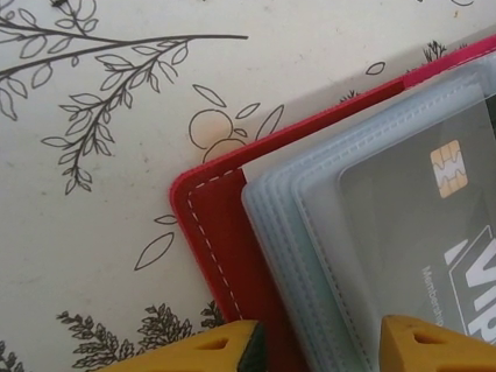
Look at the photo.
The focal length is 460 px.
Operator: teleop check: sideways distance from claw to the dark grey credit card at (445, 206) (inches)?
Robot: My estimate is 1.1 inches to the right.
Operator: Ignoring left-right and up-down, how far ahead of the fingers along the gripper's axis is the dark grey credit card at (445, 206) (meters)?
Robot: 0.020 meters or so.
